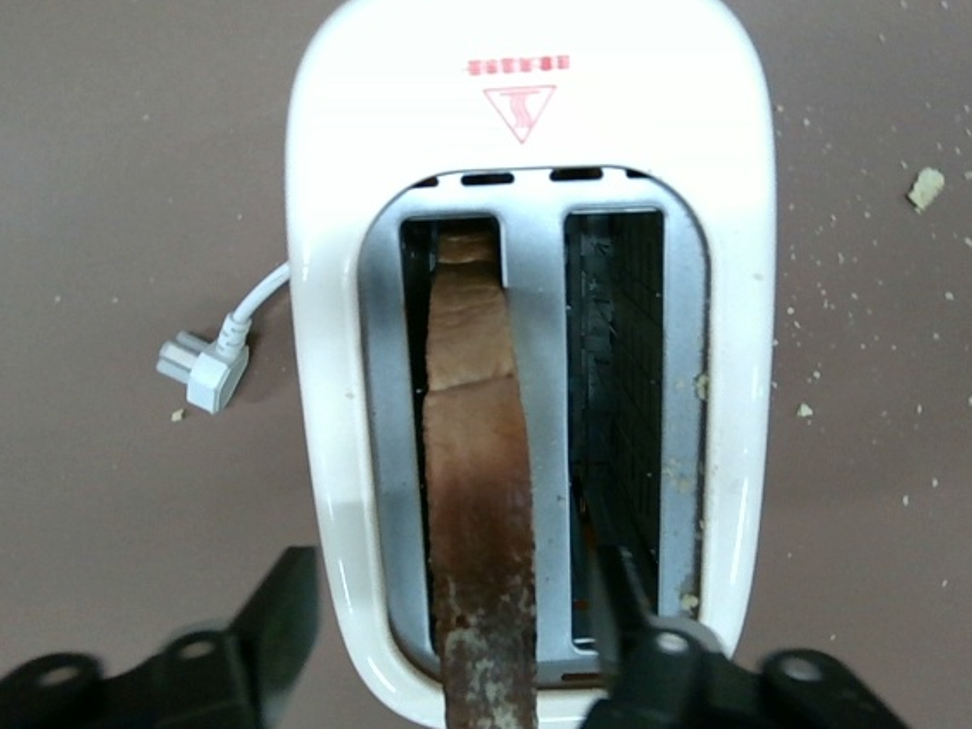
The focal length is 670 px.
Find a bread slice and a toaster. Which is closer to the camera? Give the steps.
Bread slice: at (475, 505), depth ≈ 11.6 cm
Toaster: at (525, 296), depth ≈ 17.3 cm
Comparison: 11.6 < 17.3
Answer: bread slice
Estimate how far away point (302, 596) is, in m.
0.149
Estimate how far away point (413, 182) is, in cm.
16.1
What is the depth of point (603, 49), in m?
0.154
